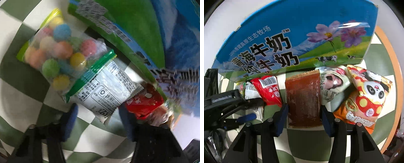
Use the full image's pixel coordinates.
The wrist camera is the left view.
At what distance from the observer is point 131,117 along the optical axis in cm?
9.4

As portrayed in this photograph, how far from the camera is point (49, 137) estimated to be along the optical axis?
0.058 metres

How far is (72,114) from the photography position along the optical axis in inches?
3.82

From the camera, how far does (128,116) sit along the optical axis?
95 mm

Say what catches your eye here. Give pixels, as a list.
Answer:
- red packet (142, 105)
- blue-green milk box (125, 20)

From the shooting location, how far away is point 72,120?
94mm

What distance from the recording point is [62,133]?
70 mm

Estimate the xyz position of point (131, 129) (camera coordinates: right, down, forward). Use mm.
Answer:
(34, 52, 83)

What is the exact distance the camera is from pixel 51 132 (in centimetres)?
6.5

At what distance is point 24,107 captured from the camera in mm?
90
